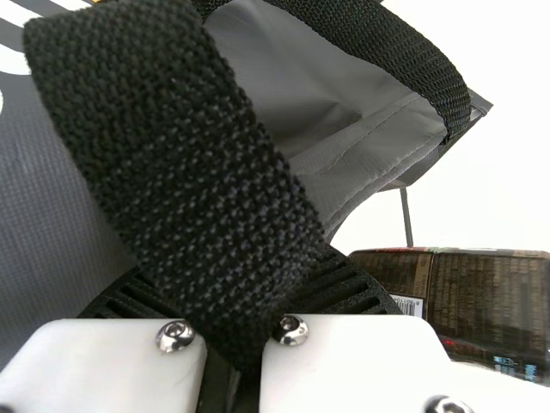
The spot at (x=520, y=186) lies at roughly 64 centimetres from the camera.
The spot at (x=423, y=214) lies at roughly 55 centimetres from the camera.
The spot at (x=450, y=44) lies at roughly 46 centimetres from the camera.
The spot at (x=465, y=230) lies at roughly 62 centimetres from the camera.
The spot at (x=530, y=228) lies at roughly 62 centimetres from the camera.
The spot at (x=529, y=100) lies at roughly 64 centimetres from the camera.
